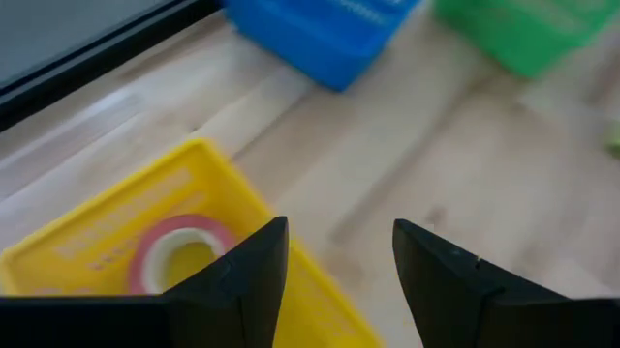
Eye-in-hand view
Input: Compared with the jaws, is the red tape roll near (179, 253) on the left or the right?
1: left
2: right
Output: 1
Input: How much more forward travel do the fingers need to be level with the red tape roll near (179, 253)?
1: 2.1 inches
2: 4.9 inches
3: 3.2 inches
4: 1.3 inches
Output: 3
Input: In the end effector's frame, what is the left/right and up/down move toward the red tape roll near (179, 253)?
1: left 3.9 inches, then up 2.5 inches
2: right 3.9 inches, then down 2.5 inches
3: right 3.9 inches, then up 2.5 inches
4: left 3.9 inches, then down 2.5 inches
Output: 4
